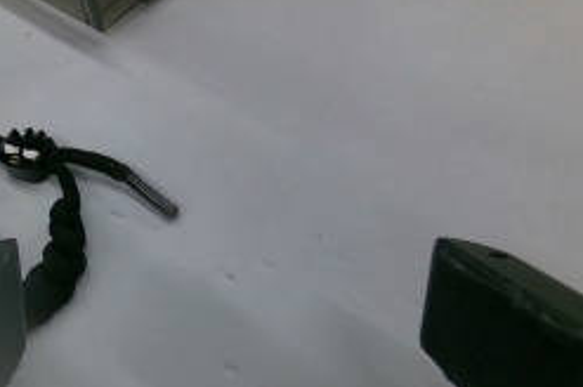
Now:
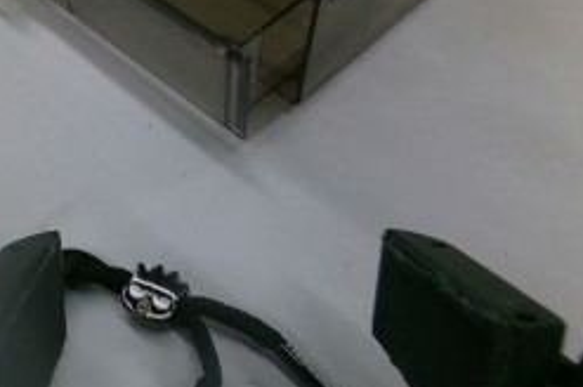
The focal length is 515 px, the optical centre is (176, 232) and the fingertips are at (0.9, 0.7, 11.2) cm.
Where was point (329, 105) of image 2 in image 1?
[179, 1]
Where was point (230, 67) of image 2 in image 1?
out of view
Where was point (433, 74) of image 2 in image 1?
out of view
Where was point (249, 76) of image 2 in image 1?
out of view
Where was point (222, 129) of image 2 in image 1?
[88, 30]
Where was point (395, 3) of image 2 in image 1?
out of view
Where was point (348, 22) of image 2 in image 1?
out of view
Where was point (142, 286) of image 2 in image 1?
[14, 145]
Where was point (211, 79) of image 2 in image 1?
out of view
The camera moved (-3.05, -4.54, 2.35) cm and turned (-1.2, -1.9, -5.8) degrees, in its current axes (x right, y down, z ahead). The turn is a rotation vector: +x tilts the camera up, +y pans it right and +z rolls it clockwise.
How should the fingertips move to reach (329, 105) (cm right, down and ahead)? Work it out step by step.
Same point in image 1: (179, 1)
Lens distortion: small
With the camera's turn undone = (179, 1) rotated by (1.2, 1.9, 5.8) degrees = (220, -10)
Disparity in y = -10 - 105 = -115 px
Pixels from centre = -10 - 232 = -242 px
Depth = (focal length * move down - pixels from centre * move ahead) / disparity = (515 * (-4.54) - (-242) * 2.35) / (-115) = (-2338.1 - (-568.7)) / (-115) = -1769.4 / (-115) = 15.4 cm
Right of the camera = (x - centre x) * depth / focal length = (329 - 176) * 15.4 / 515 = 4.6 cm
Down from the camera = (y - centre y) * depth / focal length = (105 - 232) * 15.4 / 515 = -3.8 cm
From the fingertips = (right, down, depth) - fingertips = (4.6, -3.8, 15.4) - (0.9, 0.7, 11.2) = (3.7, -4.5, 4.2) cm
Between the fingers? no
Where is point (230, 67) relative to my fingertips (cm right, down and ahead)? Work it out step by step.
Same point in image 1: out of view, so can't triangulate
Depth by eye: about 12.7 cm
Right of the camera = (x - centre x) * depth / focal length = (230 - 176) * 12.7 / 515 = 1.3 cm
Down from the camera = (y - centre y) * depth / focal length = (67 - 232) * 12.7 / 515 = -4.1 cm
From the fingertips = (right, down, depth) - fingertips = (1.3, -4.1, 12.7) - (0.9, 0.7, 11.2) = (0.4, -4.8, 1.5) cm
Between the fingers? no
